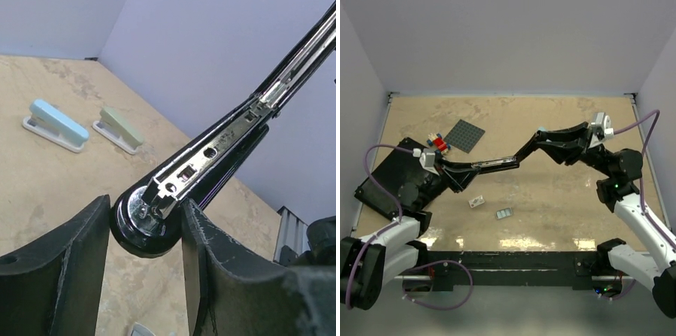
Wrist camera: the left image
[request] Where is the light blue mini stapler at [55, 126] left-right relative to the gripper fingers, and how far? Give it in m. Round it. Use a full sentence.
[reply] Seen from the wrist camera, the light blue mini stapler at [55, 126] is offset from the fingertips by 0.16 m to the left.
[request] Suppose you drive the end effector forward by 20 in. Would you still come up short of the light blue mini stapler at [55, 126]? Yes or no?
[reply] no
